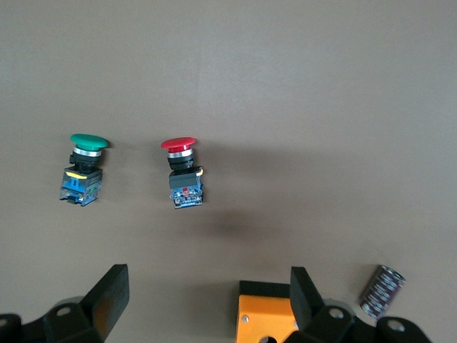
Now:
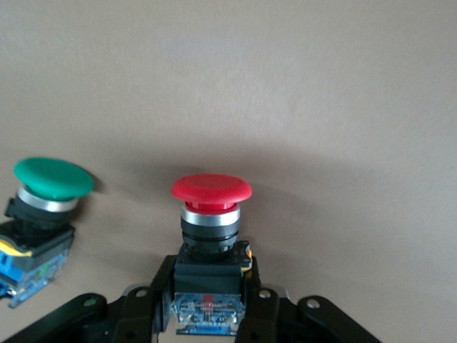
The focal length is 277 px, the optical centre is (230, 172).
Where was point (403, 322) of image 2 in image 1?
[279, 184]
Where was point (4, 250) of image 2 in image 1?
[74, 176]
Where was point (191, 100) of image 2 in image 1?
[147, 91]
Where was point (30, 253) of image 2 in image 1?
[86, 177]
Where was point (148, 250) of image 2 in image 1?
[142, 173]
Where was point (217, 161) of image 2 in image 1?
[167, 119]
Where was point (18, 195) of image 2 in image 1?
[74, 151]
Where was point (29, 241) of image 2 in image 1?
[84, 172]
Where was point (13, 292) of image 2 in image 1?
[81, 199]
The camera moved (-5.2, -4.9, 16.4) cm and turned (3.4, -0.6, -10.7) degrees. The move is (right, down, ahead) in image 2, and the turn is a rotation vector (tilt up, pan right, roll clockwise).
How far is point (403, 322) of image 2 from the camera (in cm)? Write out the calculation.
In image 1: (279, 184)
Lens distortion: small
With the camera's turn undone = (279, 184) rotated by (-3.4, 0.6, 10.7) degrees = (278, 210)
Parallax in x = 278 − 403 = -125 px
Pixels from centre = 278 − 230 = 48 px
Depth = (focal length × move right − pixels from centre × move ahead) ÷ parallax = (277 × (-5.2) − 48 × 16.4) ÷ (-125) = (-1440.4 − 787.2) ÷ (-125) = -2227.6 ÷ (-125) = 17.8 cm
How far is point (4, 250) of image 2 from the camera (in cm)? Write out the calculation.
In image 1: (74, 176)
Lens distortion: small
With the camera's turn undone = (74, 176) rotated by (-3.4, 0.6, 10.7) degrees = (78, 164)
Parallax in y = 164 − 250 = -86 px
Pixels from centre = 164 − 172 = -8 px
Depth = (focal length × move down − pixels from centre × move ahead) ÷ parallax = (277 × (-4.9) − (-8) × 16.4) ÷ (-86) = (-1357.3 − (-131.2)) ÷ (-86) = -1226.1 ÷ (-86) = 14.3 cm
